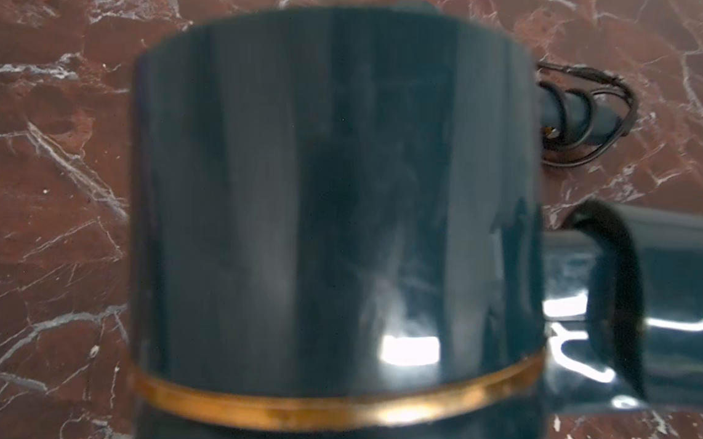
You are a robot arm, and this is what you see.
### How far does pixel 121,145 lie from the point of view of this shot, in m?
0.235

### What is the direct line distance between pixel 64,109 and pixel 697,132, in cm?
51.1

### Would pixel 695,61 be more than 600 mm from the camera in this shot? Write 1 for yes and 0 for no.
0

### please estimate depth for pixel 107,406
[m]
0.186

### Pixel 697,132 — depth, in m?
0.381

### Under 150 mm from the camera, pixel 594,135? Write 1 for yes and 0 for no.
0

